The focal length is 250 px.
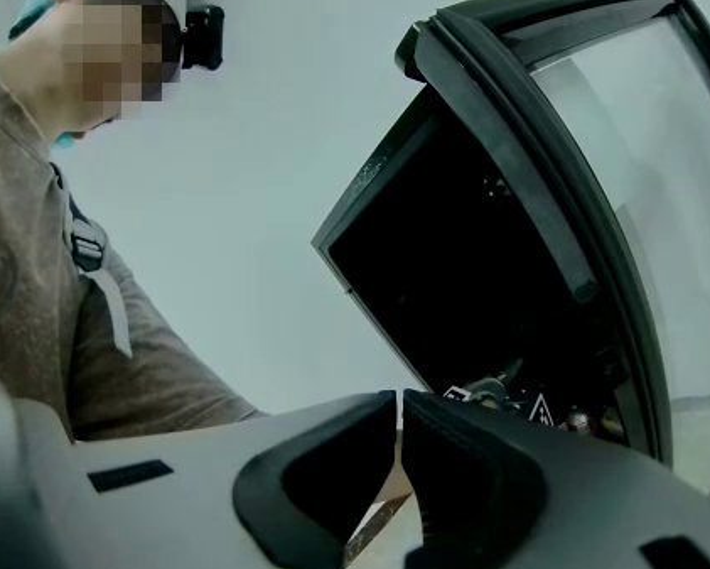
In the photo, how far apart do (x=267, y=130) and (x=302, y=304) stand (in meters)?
0.755

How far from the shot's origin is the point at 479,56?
0.270 feet

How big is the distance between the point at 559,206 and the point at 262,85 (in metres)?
1.216

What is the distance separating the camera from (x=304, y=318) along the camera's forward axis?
101.3 cm

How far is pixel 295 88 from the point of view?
0.783 metres

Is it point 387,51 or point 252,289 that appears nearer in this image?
point 387,51

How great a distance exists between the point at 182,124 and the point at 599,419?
183.2cm

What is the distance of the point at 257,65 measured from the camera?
845mm

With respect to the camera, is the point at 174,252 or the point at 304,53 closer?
the point at 304,53

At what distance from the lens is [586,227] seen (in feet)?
0.316

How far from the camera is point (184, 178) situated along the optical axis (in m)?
0.943

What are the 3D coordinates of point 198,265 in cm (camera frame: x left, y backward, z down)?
(59.3, -91.5, -6.0)

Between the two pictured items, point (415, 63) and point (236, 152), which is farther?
point (236, 152)

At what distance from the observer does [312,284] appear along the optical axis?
1.044 metres

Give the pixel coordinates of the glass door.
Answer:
(672,215)

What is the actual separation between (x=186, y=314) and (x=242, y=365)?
0.269m

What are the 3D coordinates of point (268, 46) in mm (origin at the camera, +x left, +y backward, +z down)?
(380, -756, -909)

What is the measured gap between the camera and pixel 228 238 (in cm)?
97.0
